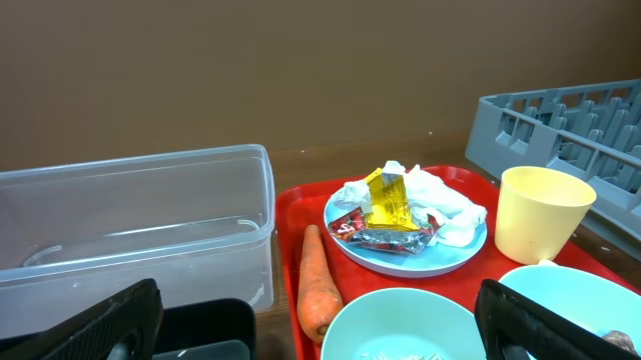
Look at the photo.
Input: Align with the cup: left or right? Tell me briefly.
Output: It's right for the cup.
Input: Must the end effector translate rightward to align with the plate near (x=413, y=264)?
Output: yes
Input: Let me know the depth of the carrot. (Unit: centimeters) Tell me briefly.
Output: Close to 28.0 cm.
